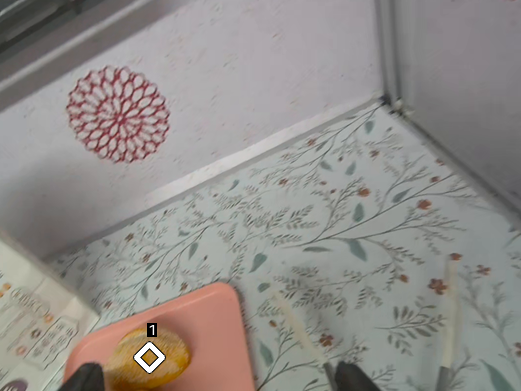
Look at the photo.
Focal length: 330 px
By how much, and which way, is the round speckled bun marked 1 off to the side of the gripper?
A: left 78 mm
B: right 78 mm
A
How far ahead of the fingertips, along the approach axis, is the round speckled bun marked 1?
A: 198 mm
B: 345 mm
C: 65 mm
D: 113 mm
A
